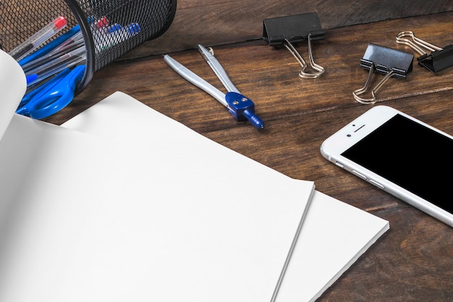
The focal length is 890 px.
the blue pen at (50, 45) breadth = 0.008 m
